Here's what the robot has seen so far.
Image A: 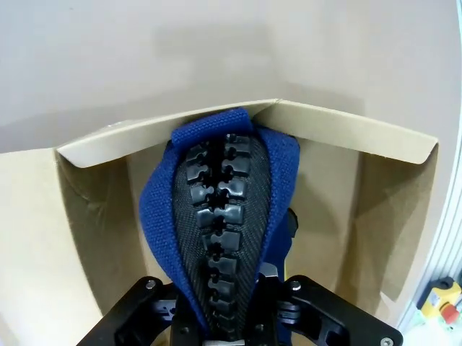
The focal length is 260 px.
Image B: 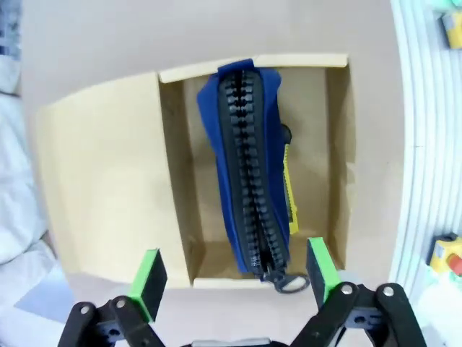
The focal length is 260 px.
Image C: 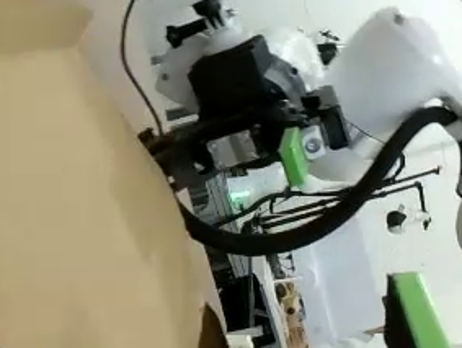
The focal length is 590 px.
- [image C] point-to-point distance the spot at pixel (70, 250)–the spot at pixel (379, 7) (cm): 391.6
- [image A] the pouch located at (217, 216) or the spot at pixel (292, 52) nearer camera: pouch located at (217, 216)
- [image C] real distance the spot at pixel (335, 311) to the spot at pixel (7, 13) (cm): 244.4
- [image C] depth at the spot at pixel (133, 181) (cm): 29.7
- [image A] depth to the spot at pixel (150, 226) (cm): 8.8
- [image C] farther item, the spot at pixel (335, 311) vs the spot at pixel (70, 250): spot at pixel (335, 311)
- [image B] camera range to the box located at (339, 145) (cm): 27.7
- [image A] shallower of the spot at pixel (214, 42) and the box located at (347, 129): box located at (347, 129)
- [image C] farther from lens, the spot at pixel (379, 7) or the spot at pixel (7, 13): spot at pixel (379, 7)
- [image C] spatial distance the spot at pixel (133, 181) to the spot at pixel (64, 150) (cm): 7.3
